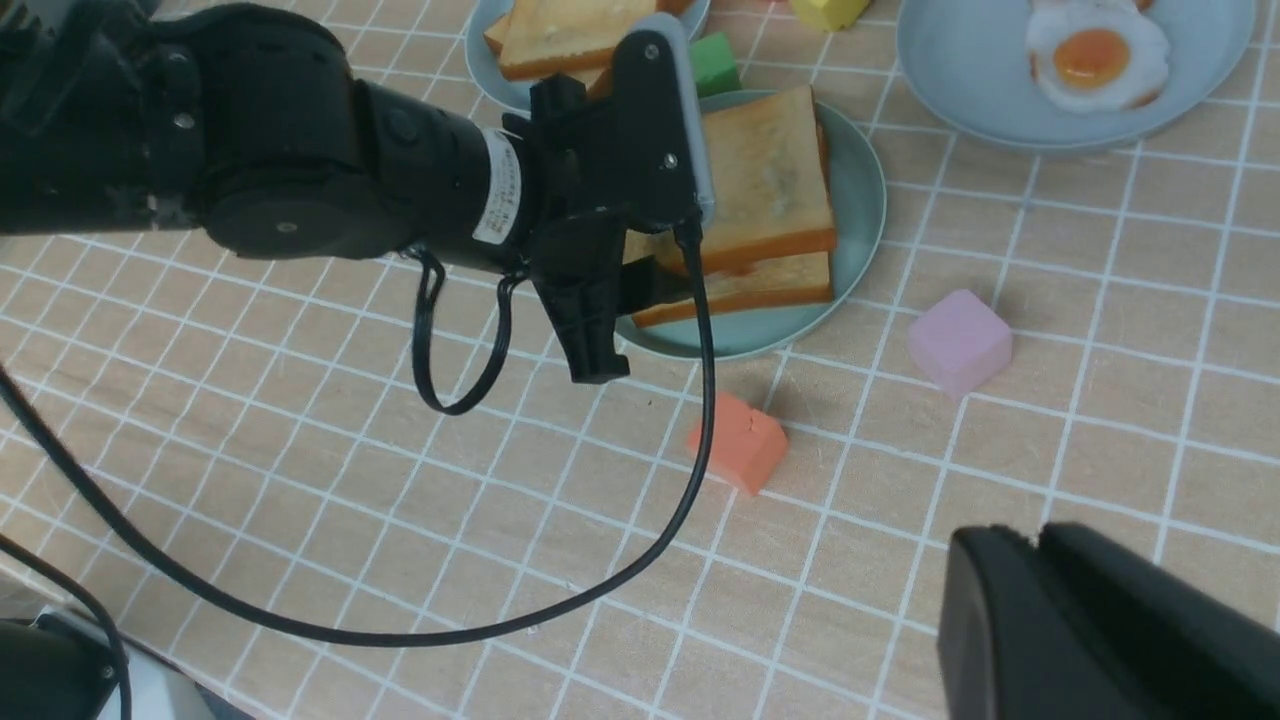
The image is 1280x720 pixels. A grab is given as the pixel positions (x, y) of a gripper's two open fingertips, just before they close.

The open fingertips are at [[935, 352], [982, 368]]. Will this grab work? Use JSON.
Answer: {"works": false, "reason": "too_narrow"}

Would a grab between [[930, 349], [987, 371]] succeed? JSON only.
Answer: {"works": false, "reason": "too_narrow"}

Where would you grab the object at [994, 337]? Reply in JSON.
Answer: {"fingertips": [[899, 396], [1019, 314]]}

